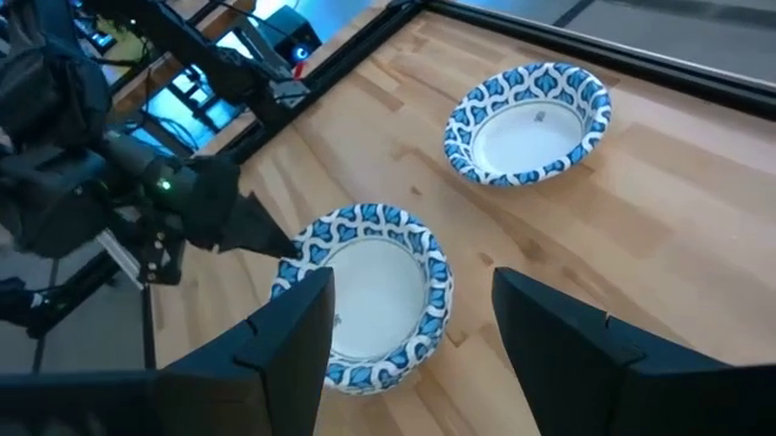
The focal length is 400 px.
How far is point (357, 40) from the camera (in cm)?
79.7
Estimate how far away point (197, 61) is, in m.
0.602
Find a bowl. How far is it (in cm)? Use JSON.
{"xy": [529, 120], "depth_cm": 49.7}
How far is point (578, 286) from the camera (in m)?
0.363
